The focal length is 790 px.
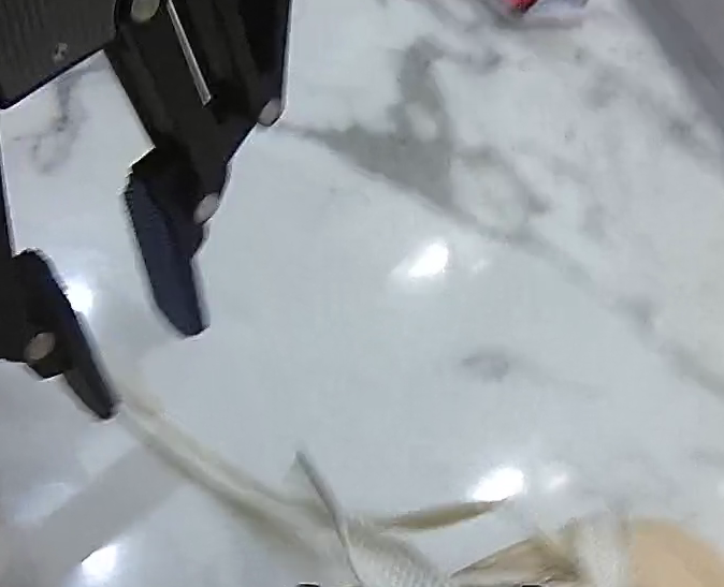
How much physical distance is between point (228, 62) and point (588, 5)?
528 mm

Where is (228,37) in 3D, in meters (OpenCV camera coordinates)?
(-0.029, -0.056, 0.168)

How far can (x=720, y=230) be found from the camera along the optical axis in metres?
0.478

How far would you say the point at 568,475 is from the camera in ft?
1.040

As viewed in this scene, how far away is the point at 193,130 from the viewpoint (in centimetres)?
17.4

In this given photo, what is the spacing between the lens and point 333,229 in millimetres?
357

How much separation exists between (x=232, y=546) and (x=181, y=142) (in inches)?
5.52

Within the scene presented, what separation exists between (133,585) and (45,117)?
0.709 feet

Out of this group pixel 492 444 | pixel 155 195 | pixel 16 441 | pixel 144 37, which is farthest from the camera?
pixel 492 444

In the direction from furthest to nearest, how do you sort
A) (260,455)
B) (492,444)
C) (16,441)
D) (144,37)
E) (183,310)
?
(492,444), (260,455), (16,441), (183,310), (144,37)

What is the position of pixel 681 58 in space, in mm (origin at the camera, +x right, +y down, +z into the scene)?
(704, -551, 1667)

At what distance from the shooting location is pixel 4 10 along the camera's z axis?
0.121m

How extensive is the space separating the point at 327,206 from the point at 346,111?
2.93 inches

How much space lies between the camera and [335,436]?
291 mm

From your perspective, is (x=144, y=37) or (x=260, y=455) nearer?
(x=144, y=37)

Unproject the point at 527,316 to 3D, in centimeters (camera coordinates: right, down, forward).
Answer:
(7.6, 1.0, 36.5)

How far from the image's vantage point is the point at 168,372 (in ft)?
0.933

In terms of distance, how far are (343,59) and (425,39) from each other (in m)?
0.072

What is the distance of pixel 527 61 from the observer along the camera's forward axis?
0.518 meters

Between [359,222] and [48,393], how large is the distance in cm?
16.1

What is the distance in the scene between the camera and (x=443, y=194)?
397 mm

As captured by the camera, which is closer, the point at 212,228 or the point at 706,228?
the point at 212,228

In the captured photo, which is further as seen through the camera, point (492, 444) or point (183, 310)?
point (492, 444)
